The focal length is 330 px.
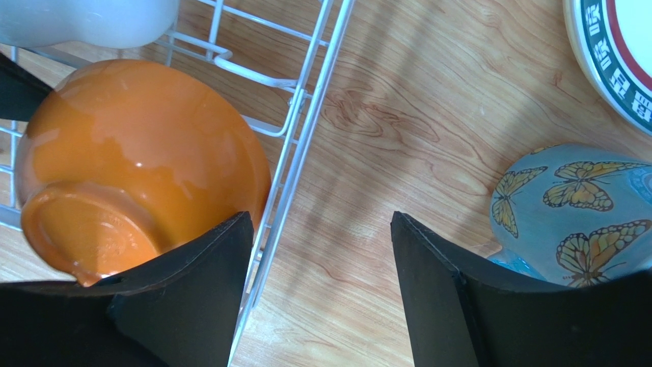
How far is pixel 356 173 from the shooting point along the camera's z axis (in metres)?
0.229

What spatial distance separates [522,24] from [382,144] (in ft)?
0.351

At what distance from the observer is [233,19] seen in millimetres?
204

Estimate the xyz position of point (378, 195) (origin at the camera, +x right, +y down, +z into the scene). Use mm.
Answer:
(40, 10, 233)

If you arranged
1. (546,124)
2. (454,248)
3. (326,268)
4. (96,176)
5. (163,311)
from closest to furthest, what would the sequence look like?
1. (163,311)
2. (454,248)
3. (96,176)
4. (546,124)
5. (326,268)

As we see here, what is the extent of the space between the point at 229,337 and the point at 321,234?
13.5cm

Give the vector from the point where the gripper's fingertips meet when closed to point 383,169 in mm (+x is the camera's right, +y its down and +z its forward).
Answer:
(43, -26, 77)

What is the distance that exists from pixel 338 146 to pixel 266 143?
5.0 centimetres

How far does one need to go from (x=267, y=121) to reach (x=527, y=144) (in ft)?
0.565

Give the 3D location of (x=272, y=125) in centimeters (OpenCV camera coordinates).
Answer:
(-3.4, -3.8, 22.3)

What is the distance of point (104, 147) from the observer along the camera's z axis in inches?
4.84

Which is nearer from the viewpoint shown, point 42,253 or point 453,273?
point 453,273

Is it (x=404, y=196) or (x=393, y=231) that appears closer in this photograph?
(x=393, y=231)

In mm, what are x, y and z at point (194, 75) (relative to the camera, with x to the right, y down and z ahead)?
(-85, -71, 218)

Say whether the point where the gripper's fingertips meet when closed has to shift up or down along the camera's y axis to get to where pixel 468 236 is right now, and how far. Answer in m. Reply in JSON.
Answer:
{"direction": "down", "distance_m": 0.022}

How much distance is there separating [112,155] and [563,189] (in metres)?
0.202

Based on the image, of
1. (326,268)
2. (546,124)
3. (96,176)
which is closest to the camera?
(96,176)

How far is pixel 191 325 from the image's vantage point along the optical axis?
83 mm

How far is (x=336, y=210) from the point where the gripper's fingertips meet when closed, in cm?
9.1

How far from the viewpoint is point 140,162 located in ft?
0.404

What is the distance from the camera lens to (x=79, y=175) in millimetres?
124

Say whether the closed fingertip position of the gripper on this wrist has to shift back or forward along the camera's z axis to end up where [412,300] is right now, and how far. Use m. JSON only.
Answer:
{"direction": "back", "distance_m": 0.036}

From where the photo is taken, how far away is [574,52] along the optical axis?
17.0 cm

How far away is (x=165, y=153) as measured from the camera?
12.6cm

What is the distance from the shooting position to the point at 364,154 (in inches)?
8.84

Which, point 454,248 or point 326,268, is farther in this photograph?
point 326,268

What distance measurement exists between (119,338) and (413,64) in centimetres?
20.0
